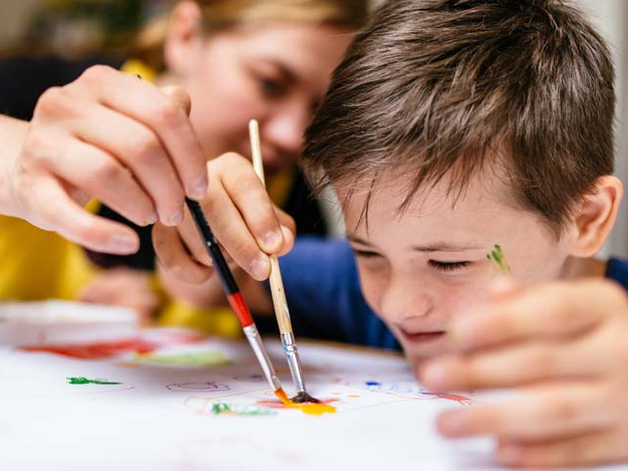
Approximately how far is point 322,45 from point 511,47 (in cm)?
42

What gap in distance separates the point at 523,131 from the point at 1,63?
0.74m

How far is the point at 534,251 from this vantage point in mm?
621

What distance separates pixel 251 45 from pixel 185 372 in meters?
0.55

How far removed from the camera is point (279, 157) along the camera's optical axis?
1.07 m

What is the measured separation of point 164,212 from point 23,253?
797 mm

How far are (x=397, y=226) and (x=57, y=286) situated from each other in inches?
32.8

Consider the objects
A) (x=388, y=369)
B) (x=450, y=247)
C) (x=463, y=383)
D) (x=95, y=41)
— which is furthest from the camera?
(x=95, y=41)

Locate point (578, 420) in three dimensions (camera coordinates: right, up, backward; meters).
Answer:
(0.12, -0.09, -0.36)

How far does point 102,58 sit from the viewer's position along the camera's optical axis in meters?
1.12

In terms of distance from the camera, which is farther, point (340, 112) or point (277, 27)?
point (277, 27)

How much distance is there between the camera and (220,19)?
1071mm

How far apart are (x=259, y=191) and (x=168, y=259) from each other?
10 cm

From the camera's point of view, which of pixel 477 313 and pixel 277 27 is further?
pixel 277 27

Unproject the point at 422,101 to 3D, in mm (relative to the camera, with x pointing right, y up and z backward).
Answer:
(84, 104, -599)

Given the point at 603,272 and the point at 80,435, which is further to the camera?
the point at 603,272

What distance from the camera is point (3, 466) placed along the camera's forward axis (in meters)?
0.35

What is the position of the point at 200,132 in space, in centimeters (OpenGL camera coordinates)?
(-14, 13, -96)

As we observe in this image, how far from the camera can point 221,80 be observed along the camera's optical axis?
3.39 ft

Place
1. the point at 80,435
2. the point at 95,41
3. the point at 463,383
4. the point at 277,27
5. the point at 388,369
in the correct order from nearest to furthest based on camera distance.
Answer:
the point at 463,383
the point at 80,435
the point at 388,369
the point at 277,27
the point at 95,41

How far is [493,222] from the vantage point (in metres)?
0.59

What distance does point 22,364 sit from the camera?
607mm

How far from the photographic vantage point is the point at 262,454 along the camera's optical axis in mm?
387
